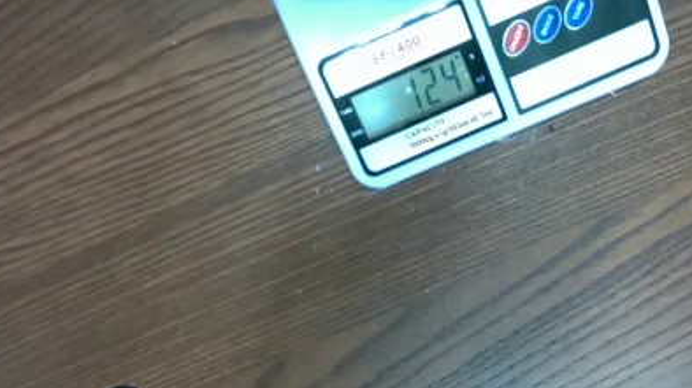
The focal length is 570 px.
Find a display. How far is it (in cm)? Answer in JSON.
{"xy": [434, 85], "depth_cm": 25.2}
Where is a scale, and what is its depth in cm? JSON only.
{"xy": [469, 13], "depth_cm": 24.4}
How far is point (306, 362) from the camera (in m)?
0.293
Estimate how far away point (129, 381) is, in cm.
29.5
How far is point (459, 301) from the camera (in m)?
0.288
